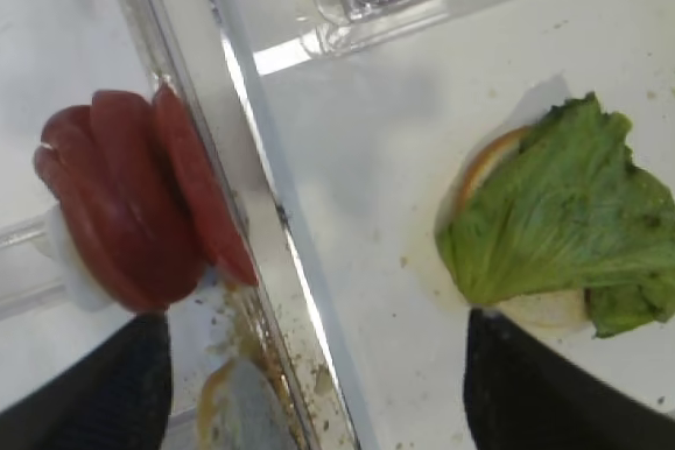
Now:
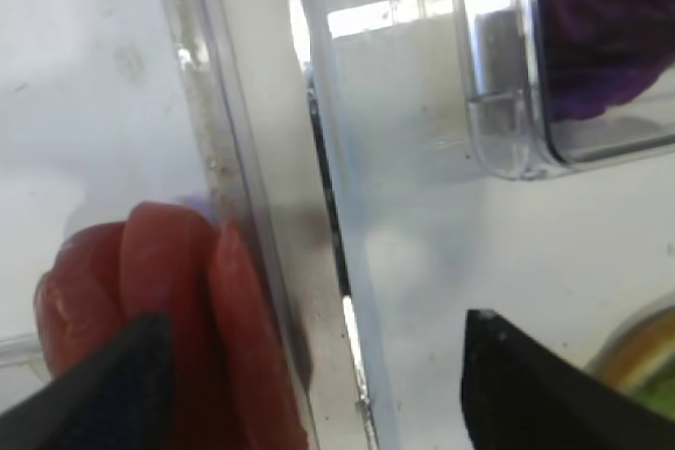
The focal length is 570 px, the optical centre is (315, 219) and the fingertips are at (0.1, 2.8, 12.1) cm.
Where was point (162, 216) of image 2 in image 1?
[115, 98]
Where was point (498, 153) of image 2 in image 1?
[332, 1]
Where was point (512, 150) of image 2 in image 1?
[342, 0]
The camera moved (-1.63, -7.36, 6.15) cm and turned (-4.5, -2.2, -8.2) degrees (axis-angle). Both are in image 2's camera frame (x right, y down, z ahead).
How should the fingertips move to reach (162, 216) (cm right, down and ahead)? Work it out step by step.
Same point in image 1: (115, 98)
Lens distortion: small
With the camera's turn undone = (115, 98) rotated by (4.5, 2.2, 8.2) degrees = (158, 26)
Disparity in y = 26 - 216 = -190 px
Pixels from centre = 26 - 219 = -193 px
Depth = (focal length * move down - pixels from centre * move ahead) / disparity = (570 * (-7.36) - (-193) * 6.15) / (-190) = (-4195.2 - (-1186.95)) / (-190) = -3008.25 / (-190) = 15.8 cm
Right of the camera = (x - centre x) * depth / focal length = (162 - 315) * 15.8 / 570 = -4.2 cm
Down from the camera = (y - centre y) * depth / focal length = (216 - 219) * 15.8 / 570 = -0.1 cm
From the fingertips = (right, down, depth) - fingertips = (-4.2, -0.1, 15.8) - (0.1, 2.8, 12.1) = (-4.3, -2.9, 3.7) cm
Between the fingers? no
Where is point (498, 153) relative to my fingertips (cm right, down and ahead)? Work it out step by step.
Same point in image 1: (332, 1)
Lens distortion: small
With the camera's turn undone = (332, 1) rotated by (4.5, 2.2, 8.2) degrees = (390, -46)
Disparity in y = -46 - 153 = -199 px
Pixels from centre = -46 - 219 = -265 px
Depth = (focal length * move down - pixels from centre * move ahead) / disparity = (570 * (-7.36) - (-265) * 6.15) / (-199) = (-4195.2 - (-1629.75)) / (-199) = -2565.45 / (-199) = 12.9 cm
Right of the camera = (x - centre x) * depth / focal length = (498 - 315) * 12.9 / 570 = 4.1 cm
Down from the camera = (y - centre y) * depth / focal length = (153 - 219) * 12.9 / 570 = -1.5 cm
From the fingertips = (right, down, depth) - fingertips = (4.1, -1.5, 12.9) - (0.1, 2.8, 12.1) = (4.0, -4.3, 0.8) cm
Between the fingers? no
